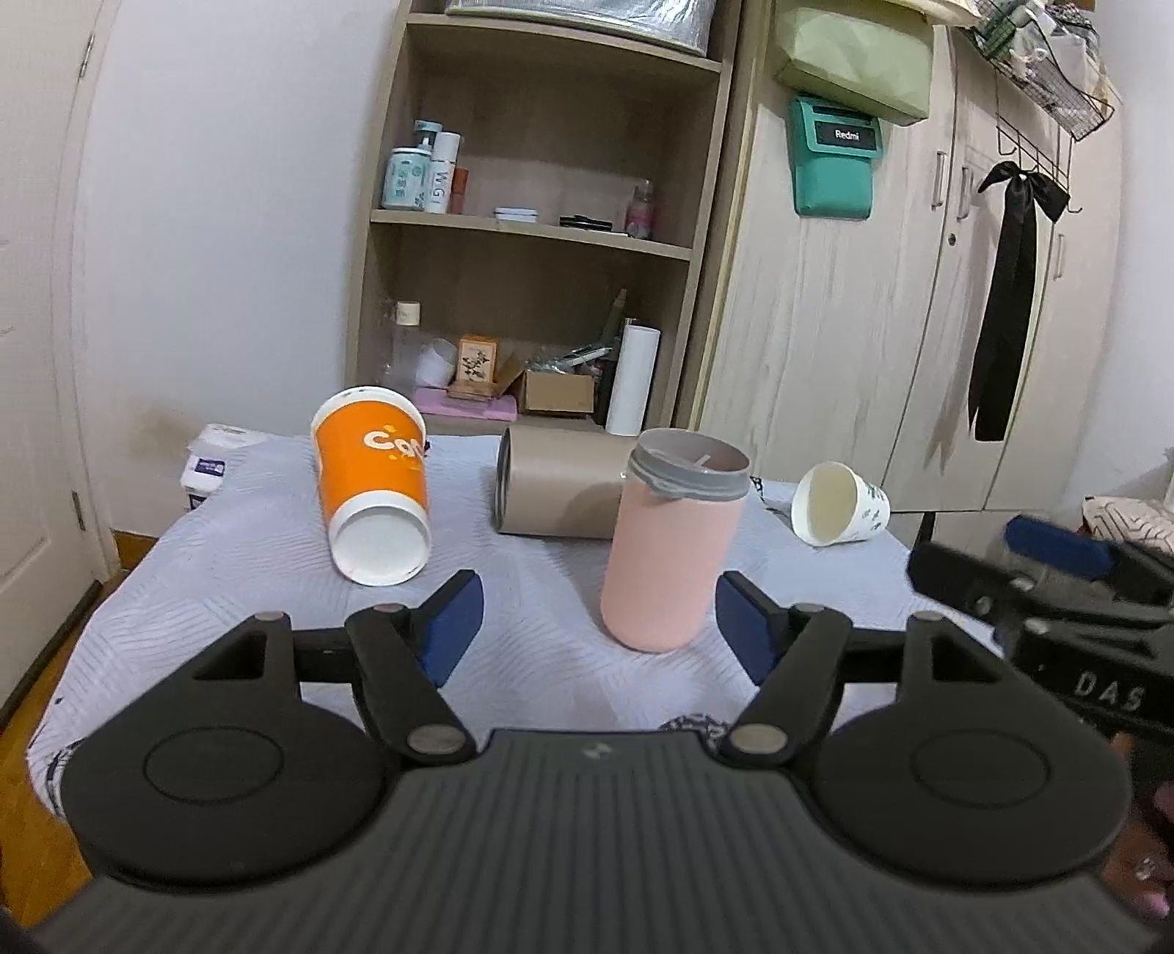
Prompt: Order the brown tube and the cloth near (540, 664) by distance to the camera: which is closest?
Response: the cloth

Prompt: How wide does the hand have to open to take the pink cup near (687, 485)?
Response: ~5.7 centimetres

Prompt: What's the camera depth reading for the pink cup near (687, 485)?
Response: ~24.7 centimetres

